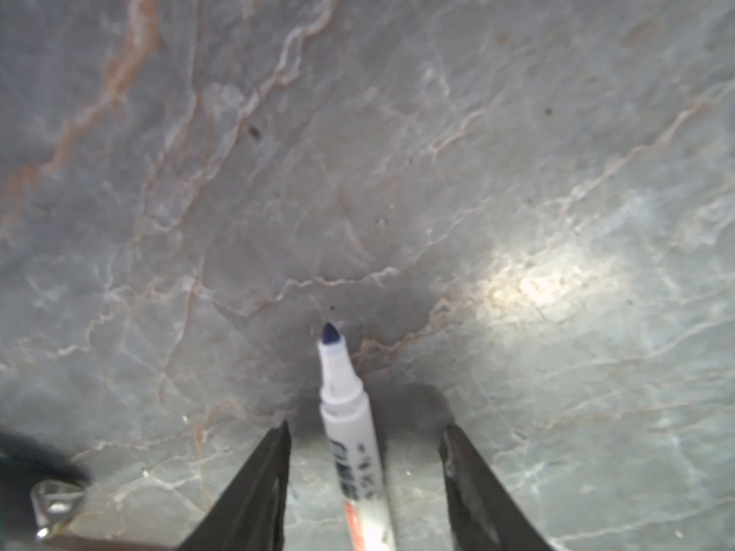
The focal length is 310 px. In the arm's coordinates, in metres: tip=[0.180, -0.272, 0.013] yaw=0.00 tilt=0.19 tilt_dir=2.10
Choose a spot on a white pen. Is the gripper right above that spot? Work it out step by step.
White pen: at (346, 412)
Going straight down, the gripper lands at: (357, 450)
Error right in the picture ≈ -0.003 m
Error up in the picture ≈ 0.017 m
Picture right, in the arm's axes = (cos(yaw), sin(yaw)) = (cos(0.00), sin(0.00)) = (1.000, 0.000)
Picture up, in the arm's axes = (-sin(yaw), cos(yaw)) = (0.000, 1.000)
Move = error right * picture right + error up * picture up = -0.003 * (1.000, 0.000) + 0.017 * (0.000, 1.000) = (-0.003, 0.017) m
Goal = tip + move = (0.180, -0.272) + (-0.003, 0.017) = (0.177, -0.255) m
Distance to move = sqrt((-0.003)^2 + 0.017^2) = 0.017 m
Lined up (within 0.02 m)? 0.017 < 0.02, so yes
